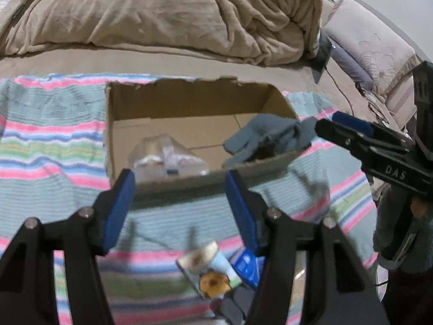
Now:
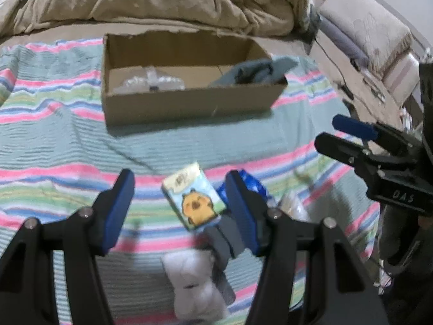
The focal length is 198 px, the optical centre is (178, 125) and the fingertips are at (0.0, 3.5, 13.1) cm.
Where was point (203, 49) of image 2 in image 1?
[219, 98]
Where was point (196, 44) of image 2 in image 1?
[212, 94]
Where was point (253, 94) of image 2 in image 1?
[275, 163]
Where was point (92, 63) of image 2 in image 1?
[92, 109]
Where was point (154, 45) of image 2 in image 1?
[165, 95]
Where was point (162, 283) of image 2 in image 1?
out of view
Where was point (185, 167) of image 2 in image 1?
[202, 247]
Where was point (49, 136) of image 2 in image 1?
[47, 205]
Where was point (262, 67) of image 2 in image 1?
[287, 130]
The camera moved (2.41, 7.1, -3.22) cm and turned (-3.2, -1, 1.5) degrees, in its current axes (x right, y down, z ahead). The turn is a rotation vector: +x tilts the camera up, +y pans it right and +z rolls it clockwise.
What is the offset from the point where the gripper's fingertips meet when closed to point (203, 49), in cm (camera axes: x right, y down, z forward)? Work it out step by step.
Same point in image 1: (219, 98)
Lens distortion: too large to triangulate
Depth by eye ≈ 31.4 cm
Right of the camera ≈ 4.2 cm
Down from the camera ≈ -12.7 cm
From the fingertips = (right, down, depth) − fingertips = (4.2, -12.7, 31.4) − (0.0, 3.5, 13.1) = (4.2, -16.2, 18.3) cm
If I closed now, would that point be between the fingertips? no
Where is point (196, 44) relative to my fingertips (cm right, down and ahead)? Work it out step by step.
Same point in image 1: (212, 94)
Lens distortion: too large to triangulate
Depth by eye ≈ 30.5 cm
Right of the camera ≈ 3.0 cm
Down from the camera ≈ -13.2 cm
From the fingertips = (right, down, depth) − fingertips = (3.0, -13.2, 30.5) − (0.0, 3.5, 13.1) = (3.0, -16.7, 17.4) cm
If I closed now, would that point be between the fingertips? no
